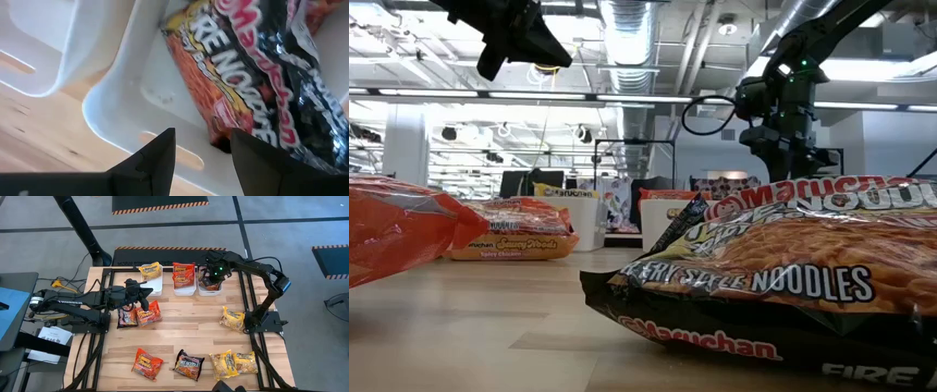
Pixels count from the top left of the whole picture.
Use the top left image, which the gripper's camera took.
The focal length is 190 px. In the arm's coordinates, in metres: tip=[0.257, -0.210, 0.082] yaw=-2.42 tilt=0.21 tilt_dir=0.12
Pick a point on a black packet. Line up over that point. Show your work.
Black packet: pixel (252, 86)
Spot straight below the gripper: (207, 115)
Gap right in the picture ≈ 0.030 m
Gap up in the picture ≈ 0.026 m
Picture right, in the arm's axes = (cos(yaw), sin(yaw)) = (cos(-2.42), sin(-2.42)) = (-0.751, -0.661)
Picture up, in the arm's axes = (-sin(yaw), cos(yaw)) = (0.661, -0.751)
Move = gap right * picture right + gap up * picture up = 0.030 * (-0.751, -0.661) + 0.026 * (0.661, -0.751) = (-0.005, -0.039) m
Goal = tip + move = (0.257, -0.210) + (-0.005, -0.039) = (0.252, -0.249) m
Length of the move = sqrt((-0.005)^2 + (-0.039)^2) = 0.039 m
Lined up before moving (within 0.02 m)? 0.039 >= 0.02, so no
